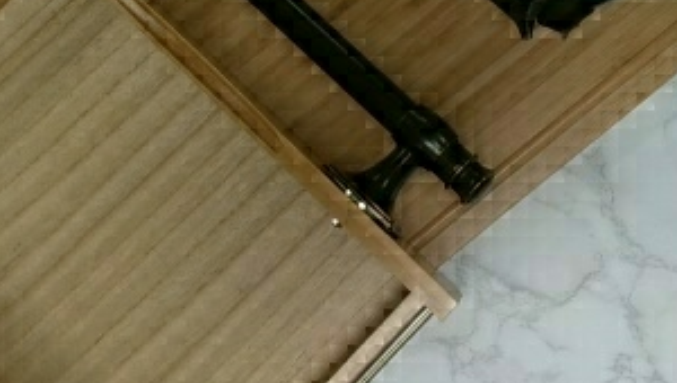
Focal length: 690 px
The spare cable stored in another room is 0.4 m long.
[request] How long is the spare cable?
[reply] The spare cable is 0.4 m long.
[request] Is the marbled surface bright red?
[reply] No, it is a pale whitish grey.
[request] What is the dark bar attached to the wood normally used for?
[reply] Gripping and pulling something open.
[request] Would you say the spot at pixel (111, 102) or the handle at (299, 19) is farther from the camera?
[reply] the spot at pixel (111, 102)
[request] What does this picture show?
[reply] It shows a tilted view of a wooden drawer or box with a dark, glossy bar-shaped handle on it, next to a pale marbled surface.
